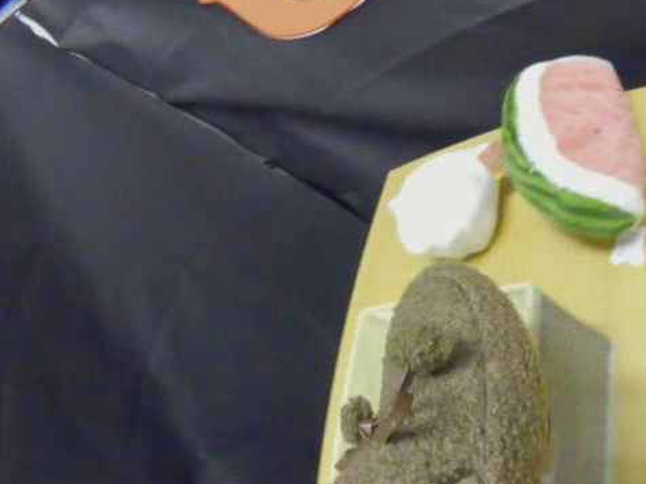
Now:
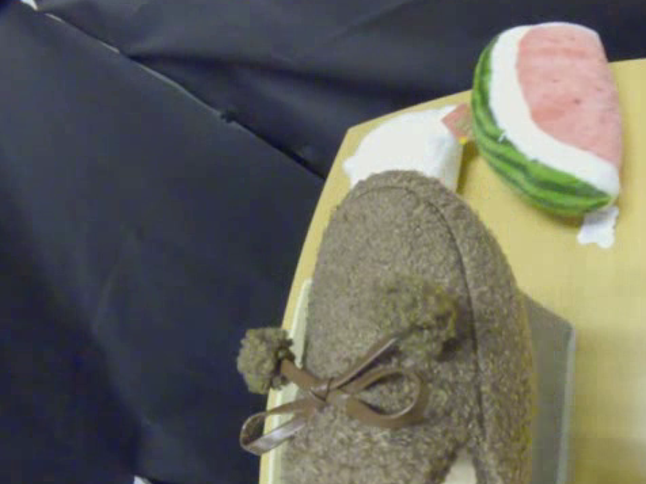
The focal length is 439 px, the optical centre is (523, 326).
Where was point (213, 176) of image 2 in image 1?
[261, 220]
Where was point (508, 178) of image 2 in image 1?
[542, 207]
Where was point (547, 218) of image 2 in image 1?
[581, 242]
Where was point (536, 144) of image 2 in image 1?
[565, 173]
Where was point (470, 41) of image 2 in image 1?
[494, 79]
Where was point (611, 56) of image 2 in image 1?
[626, 85]
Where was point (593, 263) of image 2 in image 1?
[627, 282]
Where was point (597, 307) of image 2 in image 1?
[633, 323]
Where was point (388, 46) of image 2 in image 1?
[418, 90]
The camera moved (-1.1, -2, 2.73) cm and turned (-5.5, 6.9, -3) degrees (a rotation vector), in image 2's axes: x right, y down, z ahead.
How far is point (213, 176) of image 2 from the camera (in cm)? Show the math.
Same point in image 1: (261, 220)
Lens distortion: too large to triangulate
Depth by eye ≈ 73.9 cm
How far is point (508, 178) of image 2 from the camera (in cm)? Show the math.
Same point in image 1: (542, 207)
Lens distortion: too large to triangulate
Depth by eye ≈ 40.7 cm
